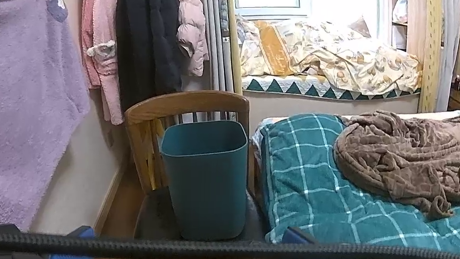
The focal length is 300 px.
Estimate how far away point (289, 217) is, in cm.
77.2
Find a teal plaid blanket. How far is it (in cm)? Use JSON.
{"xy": [307, 193], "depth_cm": 81.7}
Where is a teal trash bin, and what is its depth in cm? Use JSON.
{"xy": [220, 174], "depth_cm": 71.8}
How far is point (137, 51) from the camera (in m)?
1.338
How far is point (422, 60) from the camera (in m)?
1.817
